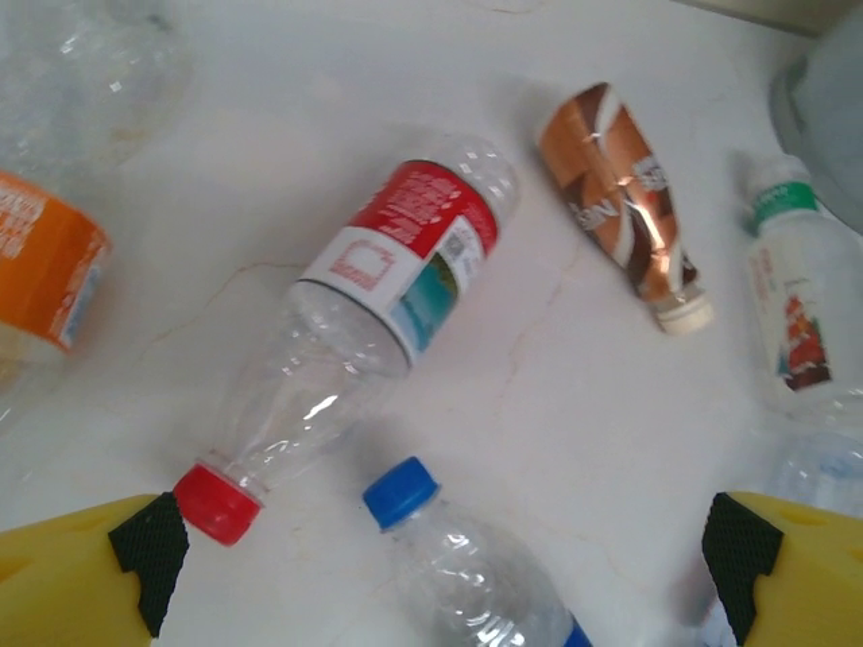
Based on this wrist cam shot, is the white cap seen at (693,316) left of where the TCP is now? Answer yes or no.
No

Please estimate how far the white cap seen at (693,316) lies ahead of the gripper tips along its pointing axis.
Around 23 centimeters

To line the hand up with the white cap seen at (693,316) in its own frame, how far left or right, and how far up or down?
16 centimeters right; 7 centimeters down

